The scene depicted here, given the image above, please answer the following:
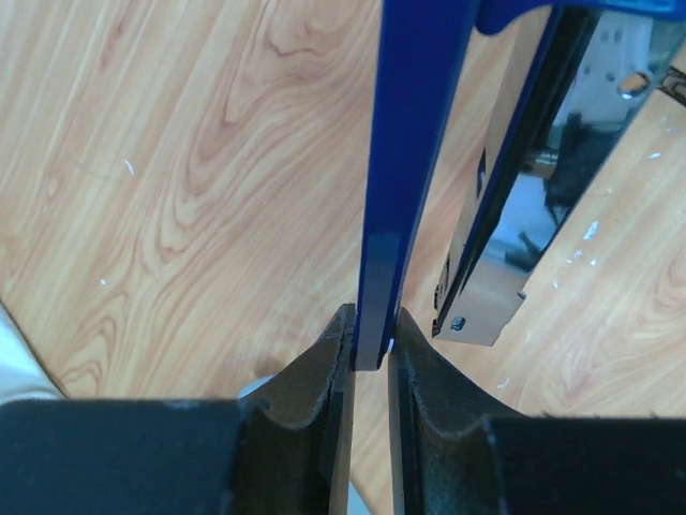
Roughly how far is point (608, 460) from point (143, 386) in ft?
0.89

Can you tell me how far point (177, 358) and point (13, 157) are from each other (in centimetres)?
13.6

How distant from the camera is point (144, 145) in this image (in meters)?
0.23

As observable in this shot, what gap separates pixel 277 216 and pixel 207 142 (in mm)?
48

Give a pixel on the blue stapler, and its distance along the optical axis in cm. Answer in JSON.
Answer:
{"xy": [413, 162], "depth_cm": 6.5}

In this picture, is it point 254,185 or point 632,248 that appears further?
point 254,185

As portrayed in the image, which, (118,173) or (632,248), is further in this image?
(118,173)

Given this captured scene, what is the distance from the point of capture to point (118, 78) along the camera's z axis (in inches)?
9.10

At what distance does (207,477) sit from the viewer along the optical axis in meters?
0.03

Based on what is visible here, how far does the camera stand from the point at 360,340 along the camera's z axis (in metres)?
0.11

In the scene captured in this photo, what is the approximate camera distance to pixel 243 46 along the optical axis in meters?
0.21

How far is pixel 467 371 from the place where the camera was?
0.702 feet

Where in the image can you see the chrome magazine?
[515,215]

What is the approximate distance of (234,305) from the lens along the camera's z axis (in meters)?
0.24

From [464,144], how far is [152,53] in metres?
0.15

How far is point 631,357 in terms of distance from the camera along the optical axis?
7.62 inches

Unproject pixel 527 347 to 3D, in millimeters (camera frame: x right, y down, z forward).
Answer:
(84, 41, 204)

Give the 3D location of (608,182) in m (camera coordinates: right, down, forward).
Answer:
(0.110, -0.031, 0.183)

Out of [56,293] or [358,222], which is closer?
[358,222]
